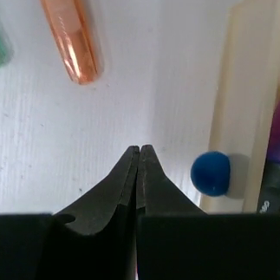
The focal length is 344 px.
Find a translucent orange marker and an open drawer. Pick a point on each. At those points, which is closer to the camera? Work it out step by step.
Translucent orange marker: at (67, 22), depth ≈ 23.6 cm
Open drawer: at (256, 72), depth ≈ 11.6 cm
Comparison: 11.6 < 23.6
Answer: open drawer
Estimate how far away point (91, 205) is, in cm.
8.3
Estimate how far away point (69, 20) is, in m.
0.24
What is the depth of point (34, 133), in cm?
26.4
